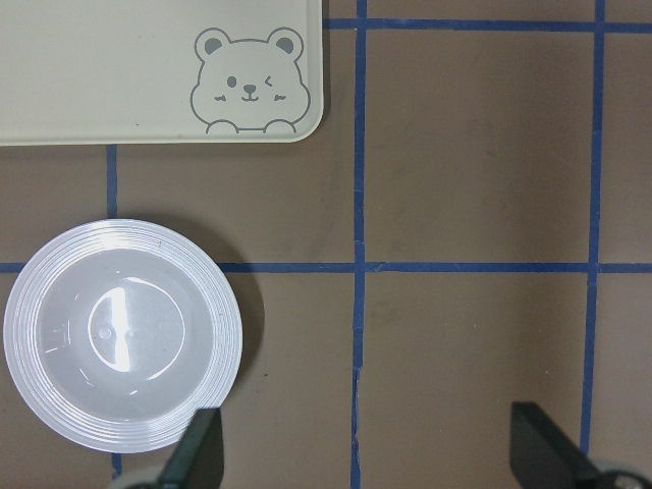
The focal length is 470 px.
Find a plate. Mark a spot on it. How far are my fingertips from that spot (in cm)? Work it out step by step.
Where the fingertips would meet: at (362, 415), depth: about 16.0 cm
Plate: at (123, 325), depth: about 46.8 cm
Forward = object depth - fingertip depth = 46.8 - 16.0 = 30.8 cm
Right of the fingertips: about -21.4 cm
Down from the fingertips: about 2.2 cm
Distance = sqrt(forward^2 + right^2 + down^2) = sqrt(30.8^2 + (-21.4)^2 + 2.2^2) = 37.6 cm
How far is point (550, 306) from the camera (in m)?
0.483
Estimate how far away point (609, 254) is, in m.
0.480
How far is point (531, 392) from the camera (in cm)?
48.8
